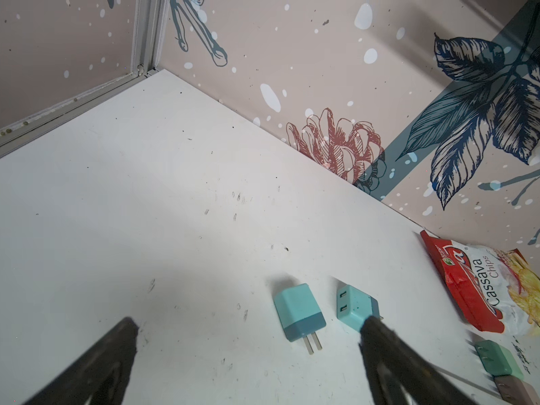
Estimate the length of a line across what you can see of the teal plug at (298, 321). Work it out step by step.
Physical size ≈ 4.5 cm
Opposite edges: (283, 328), (321, 312)
Apparent size = √((321 − 283)² + (328 − 312)²) = 41 px
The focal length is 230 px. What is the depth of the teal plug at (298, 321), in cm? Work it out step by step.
Depth = focal length × physical size ÷ apparent size = 230 × 4.5 ÷ 41 = 25.2 cm
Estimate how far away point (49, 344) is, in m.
0.164
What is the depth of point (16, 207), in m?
0.205
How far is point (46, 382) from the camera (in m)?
0.152
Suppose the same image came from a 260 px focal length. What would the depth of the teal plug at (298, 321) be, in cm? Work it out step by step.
Depth = focal length × physical size ÷ apparent size = 260 × 4.5 ÷ 41 = 28.5 cm
